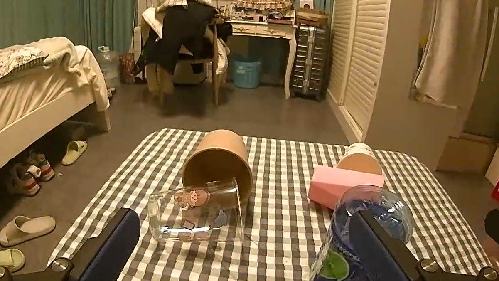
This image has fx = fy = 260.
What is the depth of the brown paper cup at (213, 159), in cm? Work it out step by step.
Actual size ≈ 7.6 cm
Edge pixels: (192, 153), (251, 171)
Apparent size = √((251 − 192)² + (171 − 153)²) = 62 px
Depth = focal length × actual size / apparent size = 260 × 7.6 / 62 = 31.9 cm
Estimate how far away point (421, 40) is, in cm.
102.6
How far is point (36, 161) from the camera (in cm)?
98.8
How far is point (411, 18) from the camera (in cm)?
98.9
